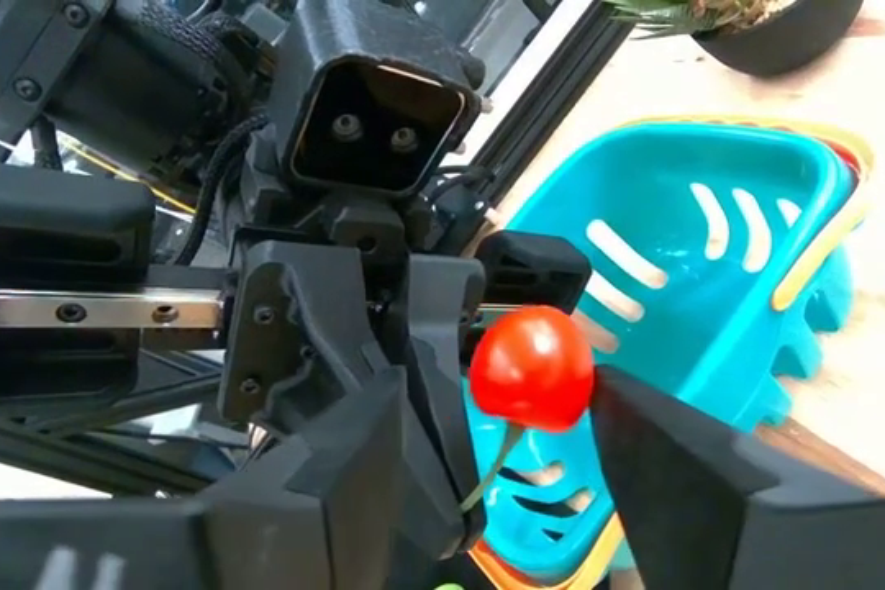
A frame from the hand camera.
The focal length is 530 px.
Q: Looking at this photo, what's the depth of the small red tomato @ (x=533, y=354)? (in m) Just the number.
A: 0.099
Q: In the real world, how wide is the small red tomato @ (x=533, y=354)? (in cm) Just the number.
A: 2.3
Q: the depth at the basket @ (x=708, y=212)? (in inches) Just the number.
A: 12.3
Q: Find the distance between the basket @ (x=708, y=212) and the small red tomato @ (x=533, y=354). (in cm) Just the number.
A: 25.9
